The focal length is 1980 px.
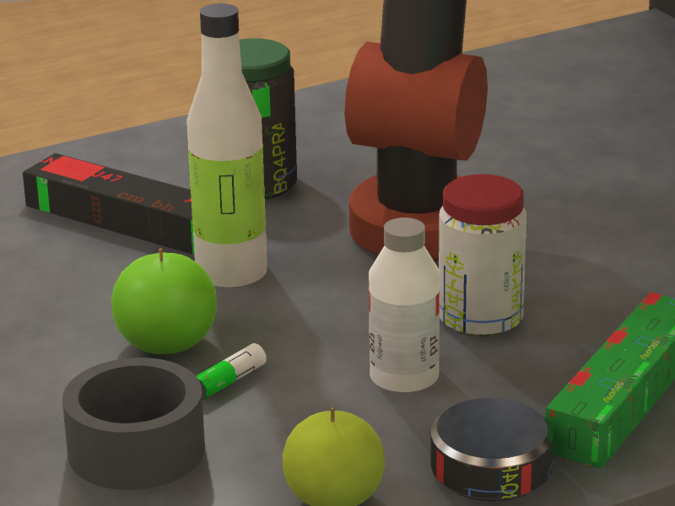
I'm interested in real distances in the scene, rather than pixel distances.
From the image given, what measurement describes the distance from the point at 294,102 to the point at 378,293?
346 millimetres

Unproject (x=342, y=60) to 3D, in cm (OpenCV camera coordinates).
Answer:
(1.0, -40.2, 412.6)

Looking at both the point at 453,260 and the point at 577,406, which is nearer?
the point at 577,406

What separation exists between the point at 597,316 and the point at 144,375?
377mm

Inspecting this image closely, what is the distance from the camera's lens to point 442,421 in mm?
1381

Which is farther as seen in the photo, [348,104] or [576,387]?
[348,104]

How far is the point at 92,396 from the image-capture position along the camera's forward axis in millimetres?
1421

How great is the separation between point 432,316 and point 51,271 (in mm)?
367

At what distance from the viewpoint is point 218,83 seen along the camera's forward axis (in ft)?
5.104

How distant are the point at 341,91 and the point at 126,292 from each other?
0.539 metres

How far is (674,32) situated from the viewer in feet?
6.887

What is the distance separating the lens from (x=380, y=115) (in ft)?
5.307

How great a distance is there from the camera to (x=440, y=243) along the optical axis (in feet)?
5.036

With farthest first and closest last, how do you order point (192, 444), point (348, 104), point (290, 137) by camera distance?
1. point (290, 137)
2. point (348, 104)
3. point (192, 444)

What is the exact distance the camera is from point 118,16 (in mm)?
4367

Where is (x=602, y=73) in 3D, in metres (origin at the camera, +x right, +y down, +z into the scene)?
(0.269, -0.182, 2.005)

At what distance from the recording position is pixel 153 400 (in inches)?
56.72
